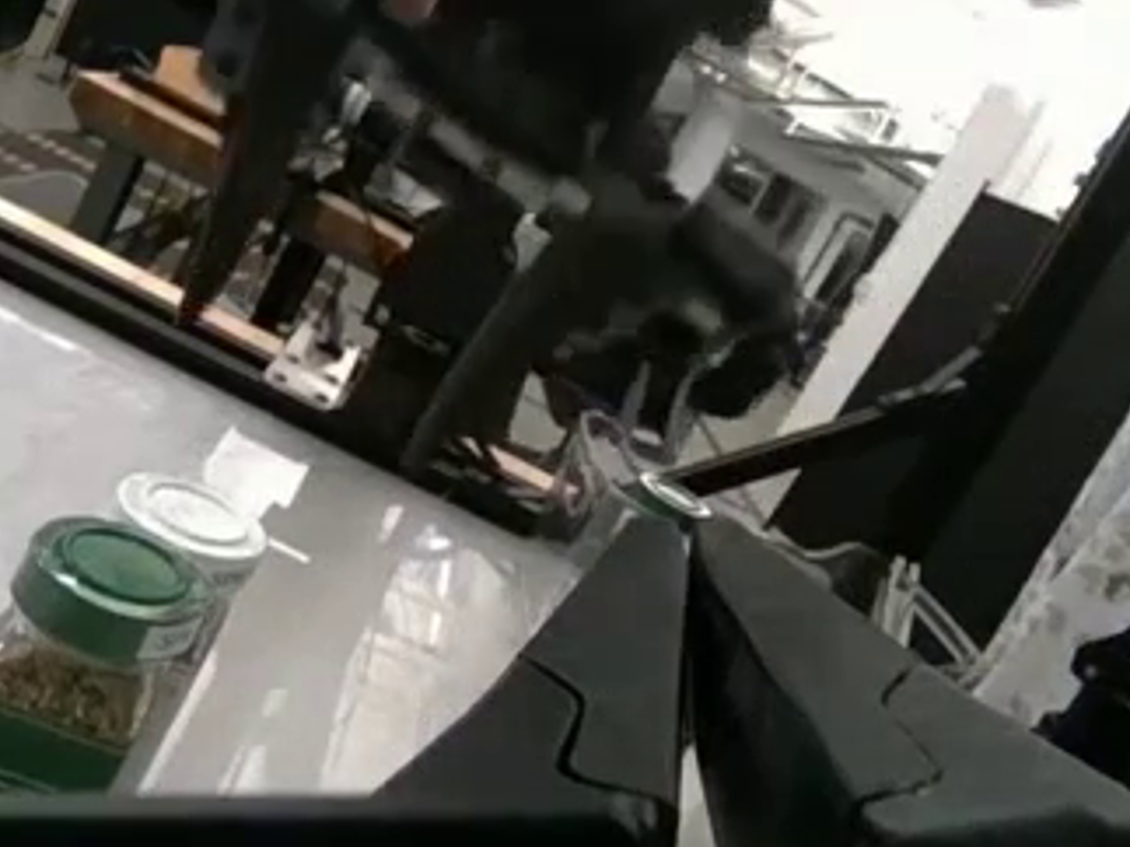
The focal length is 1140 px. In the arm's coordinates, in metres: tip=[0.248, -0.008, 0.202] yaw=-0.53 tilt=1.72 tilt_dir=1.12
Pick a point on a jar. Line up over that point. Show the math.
Jar: pixel (71, 670)
Going straight down, the gripper lands: below the image
Error right in the image ≈ -0.079 m
Error up in the image ≈ 0.139 m
Image right, in the arm's axes = (cos(yaw), sin(yaw)) = (cos(-0.53), sin(-0.53)) = (0.863, -0.506)
Image up, in the arm's axes = (-sin(yaw), cos(yaw)) = (0.506, 0.863)
Move = error right × image right + error up × image up = -0.079 × (0.863, -0.506) + 0.139 × (0.506, 0.863) = (0.002, 0.160) m
Target = tip + move = (0.248, -0.008) + (0.002, 0.160) = (0.250, 0.152) m
Distance to move = √(0.002² + 0.160²) = 0.160 m
Lined up before moving (within 0.02 m)? 0.160 ≥ 0.02, so no
